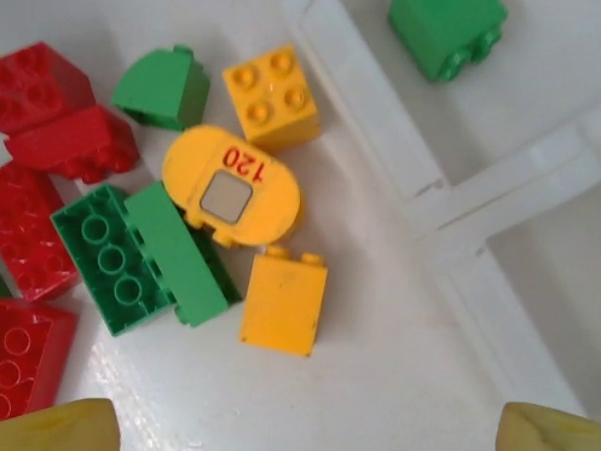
If a robot sorting these two by position mixed up its rule and ordered them right-to-left instead of left-to-right, which comes first, the green lego at (448,15) or the green cube-like block at (192,275)? The green lego
If this photo were mirrored by mistake, on which side of the green lego at (448,15) would the green cube-like block at (192,275) appear, left or right? Right
